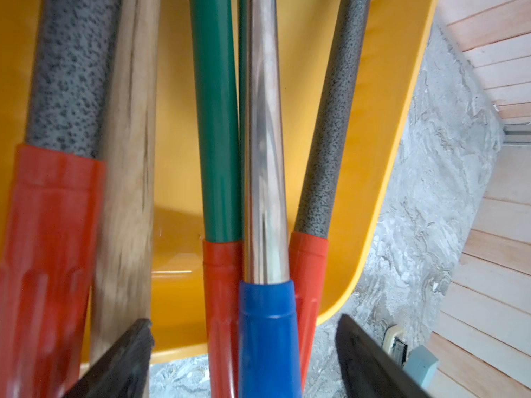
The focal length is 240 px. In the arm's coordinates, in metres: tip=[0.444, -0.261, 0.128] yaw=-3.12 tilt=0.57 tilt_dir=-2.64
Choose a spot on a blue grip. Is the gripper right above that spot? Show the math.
Blue grip: at (269, 331)
Where the gripper would land: (222, 297)
Offset right in the image ≈ 0.011 m
Offset up in the image ≈ -0.005 m
Image right, in the arm's axes = (cos(yaw), sin(yaw)) = (cos(-3.12), sin(-3.12)) = (-1.000, -0.022)
Image up, in the arm's axes = (-sin(yaw), cos(yaw)) = (0.022, -1.000)
Move = offset right · image right + offset up · image up = 0.011 · (-1.000, -0.022) + (-0.005) · (0.022, -1.000) = (-0.011, 0.005) m
New position = tip + move = (0.444, -0.261) + (-0.011, 0.005) = (0.433, -0.256) m
Distance to move = √((-0.011)² + 0.005²) = 0.012 m
Lined up (within 0.02 m)? 0.012 < 0.02, so yes
